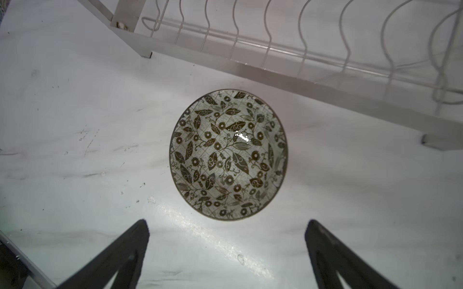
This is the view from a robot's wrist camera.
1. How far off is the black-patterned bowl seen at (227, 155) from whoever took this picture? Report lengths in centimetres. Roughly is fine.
20 cm.
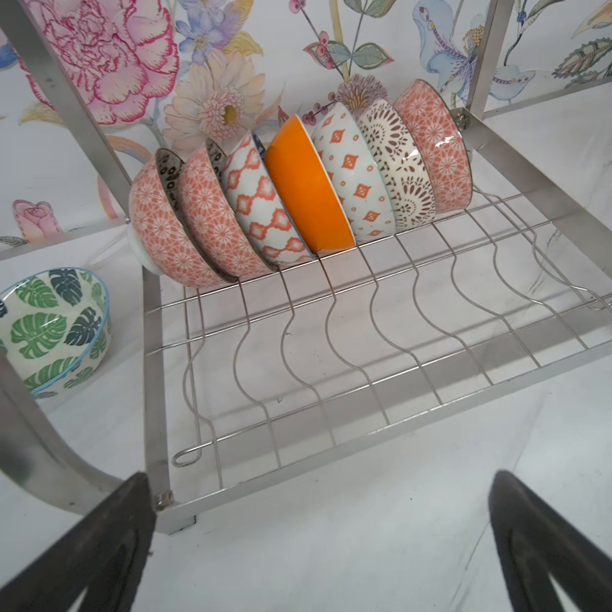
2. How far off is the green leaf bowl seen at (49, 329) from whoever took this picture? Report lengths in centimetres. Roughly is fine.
33 cm.
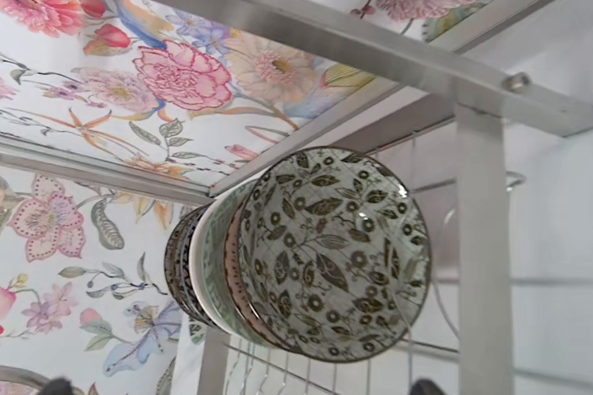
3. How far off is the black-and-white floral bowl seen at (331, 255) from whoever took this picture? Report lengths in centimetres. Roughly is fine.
30 cm.
